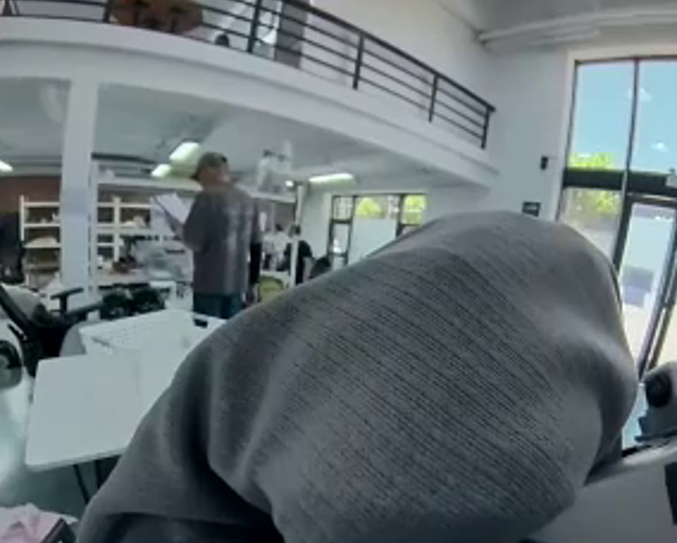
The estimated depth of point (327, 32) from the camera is 3.9 meters.
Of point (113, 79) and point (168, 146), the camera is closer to point (113, 79).
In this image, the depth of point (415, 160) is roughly 4.7 meters.
